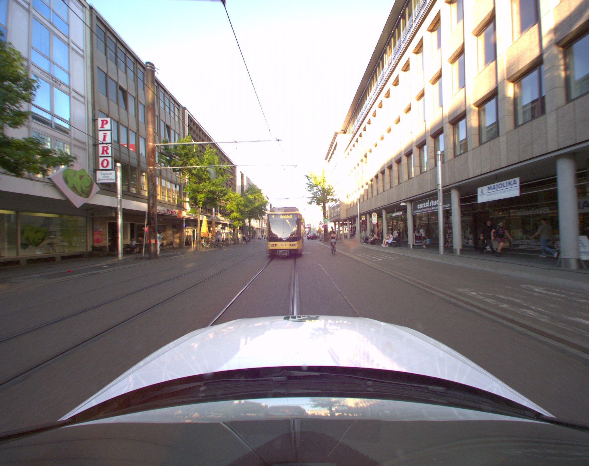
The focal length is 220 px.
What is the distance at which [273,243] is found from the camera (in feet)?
43.2

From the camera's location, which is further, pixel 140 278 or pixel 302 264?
pixel 302 264

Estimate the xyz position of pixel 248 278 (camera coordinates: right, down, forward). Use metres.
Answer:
(-1.80, 1.66, 7.91)

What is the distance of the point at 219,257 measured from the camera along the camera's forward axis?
1554 centimetres

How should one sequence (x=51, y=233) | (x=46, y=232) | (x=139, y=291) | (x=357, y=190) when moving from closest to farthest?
(x=139, y=291), (x=46, y=232), (x=51, y=233), (x=357, y=190)

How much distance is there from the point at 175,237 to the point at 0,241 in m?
15.3

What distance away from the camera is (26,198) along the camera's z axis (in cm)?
1072

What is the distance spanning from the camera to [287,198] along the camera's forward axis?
130 ft

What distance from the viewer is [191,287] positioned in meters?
6.78

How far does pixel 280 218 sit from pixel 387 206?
1298cm

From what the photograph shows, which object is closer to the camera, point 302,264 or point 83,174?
point 302,264

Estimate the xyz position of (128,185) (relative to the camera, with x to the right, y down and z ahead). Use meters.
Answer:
(-14.36, -3.82, 18.61)

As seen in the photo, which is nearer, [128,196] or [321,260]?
[321,260]

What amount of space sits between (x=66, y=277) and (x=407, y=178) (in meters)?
20.9

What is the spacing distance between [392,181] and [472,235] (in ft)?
26.6

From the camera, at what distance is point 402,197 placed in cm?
1803

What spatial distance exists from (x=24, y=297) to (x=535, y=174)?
19.4m

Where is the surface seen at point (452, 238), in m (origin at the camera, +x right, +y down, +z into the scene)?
(9.25, 0.42, 13.26)

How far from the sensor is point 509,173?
990 cm

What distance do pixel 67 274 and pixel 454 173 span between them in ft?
62.1

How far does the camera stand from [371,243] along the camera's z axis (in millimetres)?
24804

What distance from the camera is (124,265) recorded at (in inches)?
471

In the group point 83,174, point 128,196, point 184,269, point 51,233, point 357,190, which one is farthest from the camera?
point 357,190
